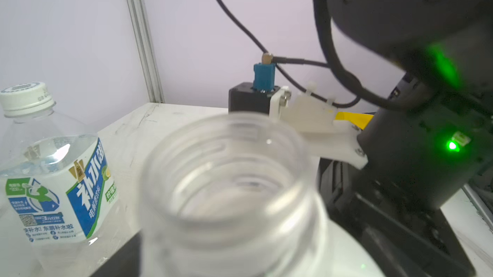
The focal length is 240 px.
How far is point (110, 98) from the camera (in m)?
0.613
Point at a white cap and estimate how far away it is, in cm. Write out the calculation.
Position in the image: (24, 98)
Endpoints: (22, 84), (30, 113)
Size in the image = sqrt((30 - 22)^2 + (113 - 84)^2) = 30 px
Actual size: about 2.4 cm
Distance = focal length * actual size / size in the image = 240 * 2.4 / 30 = 19.2 cm
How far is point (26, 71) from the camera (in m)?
0.434
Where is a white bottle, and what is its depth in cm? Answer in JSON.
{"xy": [52, 177], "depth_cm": 18.9}
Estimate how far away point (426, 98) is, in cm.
11.9
